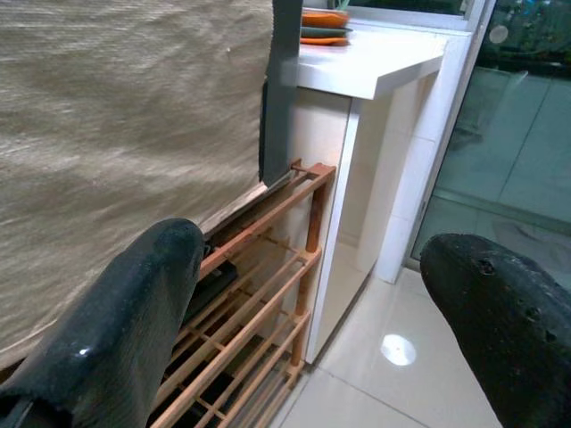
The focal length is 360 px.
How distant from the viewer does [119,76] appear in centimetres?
23.5

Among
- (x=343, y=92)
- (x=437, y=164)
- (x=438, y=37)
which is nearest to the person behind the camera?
(x=343, y=92)

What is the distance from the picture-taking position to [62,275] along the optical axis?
249 millimetres

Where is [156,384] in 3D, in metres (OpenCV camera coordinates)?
(-0.028, 0.038, 0.079)

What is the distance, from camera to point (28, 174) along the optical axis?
20.9cm

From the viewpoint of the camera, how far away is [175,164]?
1.002 feet

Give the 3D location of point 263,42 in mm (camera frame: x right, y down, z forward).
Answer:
(-20, -170, 356)

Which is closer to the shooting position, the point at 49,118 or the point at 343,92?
the point at 49,118

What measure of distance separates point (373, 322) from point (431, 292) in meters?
1.072

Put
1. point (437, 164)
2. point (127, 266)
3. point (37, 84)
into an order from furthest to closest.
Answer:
point (437, 164), point (37, 84), point (127, 266)

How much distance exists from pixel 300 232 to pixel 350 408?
507 millimetres

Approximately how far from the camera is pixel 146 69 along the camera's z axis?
0.820 ft

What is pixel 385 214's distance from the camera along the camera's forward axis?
41.60 inches

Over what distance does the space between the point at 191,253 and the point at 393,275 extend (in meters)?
1.220

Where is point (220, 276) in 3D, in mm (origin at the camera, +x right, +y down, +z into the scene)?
(-101, 104, 574)

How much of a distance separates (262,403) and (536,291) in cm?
87.0

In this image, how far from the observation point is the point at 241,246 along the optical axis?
1.401 ft

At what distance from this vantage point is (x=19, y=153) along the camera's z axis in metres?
0.202

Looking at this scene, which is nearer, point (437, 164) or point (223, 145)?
point (223, 145)

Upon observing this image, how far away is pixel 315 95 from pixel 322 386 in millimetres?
732

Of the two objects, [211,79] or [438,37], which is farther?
[438,37]

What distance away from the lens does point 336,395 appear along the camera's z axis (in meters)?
0.910
